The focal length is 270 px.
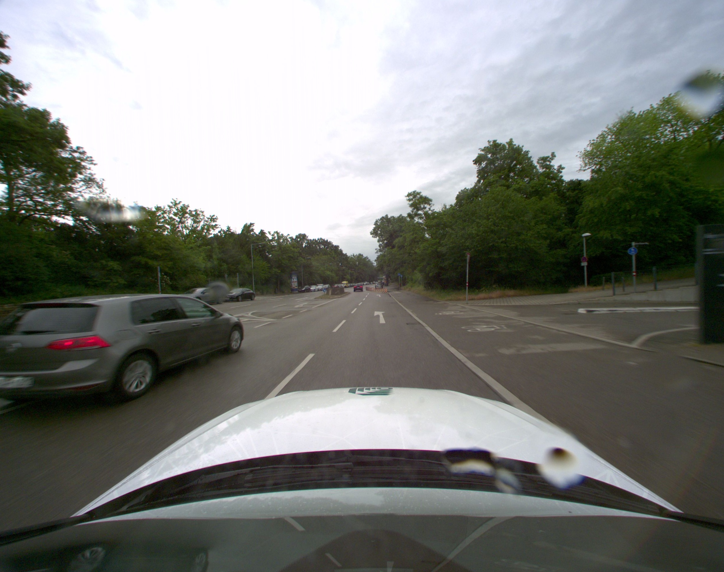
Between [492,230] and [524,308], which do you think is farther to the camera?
[492,230]

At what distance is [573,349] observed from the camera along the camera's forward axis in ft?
17.8

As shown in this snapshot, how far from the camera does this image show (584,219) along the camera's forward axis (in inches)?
802

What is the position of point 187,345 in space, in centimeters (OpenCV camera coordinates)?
(-317, 106, 478)

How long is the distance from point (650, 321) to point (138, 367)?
1237 cm

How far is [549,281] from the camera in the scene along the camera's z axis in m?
24.2

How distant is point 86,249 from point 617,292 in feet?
128

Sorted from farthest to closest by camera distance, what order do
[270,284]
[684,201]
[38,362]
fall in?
[270,284] > [684,201] > [38,362]

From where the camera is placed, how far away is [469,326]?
884 cm

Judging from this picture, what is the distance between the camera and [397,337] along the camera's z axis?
796 cm

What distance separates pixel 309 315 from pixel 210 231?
134 ft

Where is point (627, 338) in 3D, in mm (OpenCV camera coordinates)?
(5697, 1174, 5922)

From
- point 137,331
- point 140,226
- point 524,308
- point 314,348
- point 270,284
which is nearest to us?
point 137,331

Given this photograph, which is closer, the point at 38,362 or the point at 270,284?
the point at 38,362

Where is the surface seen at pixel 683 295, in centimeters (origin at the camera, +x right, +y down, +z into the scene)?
(1805, 63, 1547)

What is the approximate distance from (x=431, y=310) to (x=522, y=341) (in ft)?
28.1

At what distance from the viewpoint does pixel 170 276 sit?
99.7 ft

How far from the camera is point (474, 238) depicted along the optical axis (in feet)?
66.9

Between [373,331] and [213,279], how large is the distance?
1480 inches

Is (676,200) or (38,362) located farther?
(676,200)

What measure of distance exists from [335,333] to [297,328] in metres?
1.83

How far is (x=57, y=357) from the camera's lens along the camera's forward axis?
2.86 metres

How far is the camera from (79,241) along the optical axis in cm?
2287
